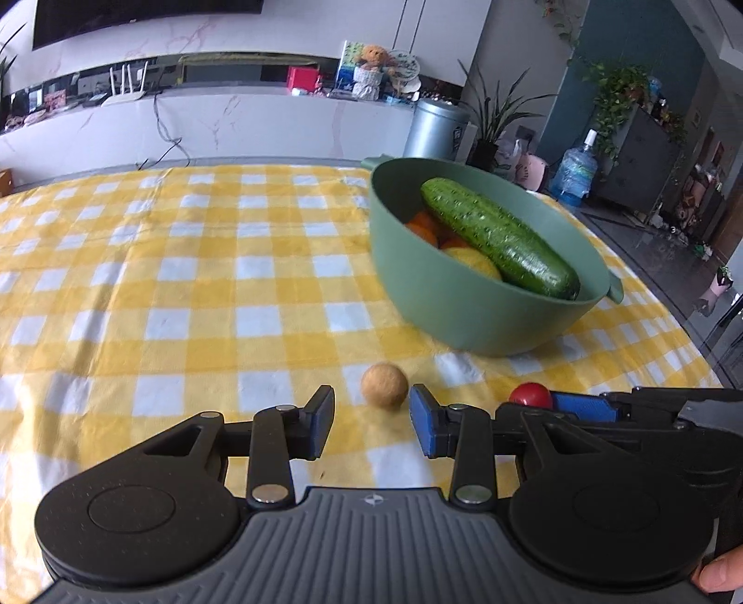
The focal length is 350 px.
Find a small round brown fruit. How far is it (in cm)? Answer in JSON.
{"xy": [383, 382], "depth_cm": 18.1}
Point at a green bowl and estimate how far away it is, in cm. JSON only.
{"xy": [470, 311], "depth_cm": 19.0}
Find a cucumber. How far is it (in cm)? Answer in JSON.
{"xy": [524, 259], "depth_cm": 20.4}
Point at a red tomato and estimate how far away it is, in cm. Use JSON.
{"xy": [532, 395], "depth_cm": 18.4}
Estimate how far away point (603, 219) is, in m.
2.195
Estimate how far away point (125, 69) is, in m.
1.015
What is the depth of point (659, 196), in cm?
251.0
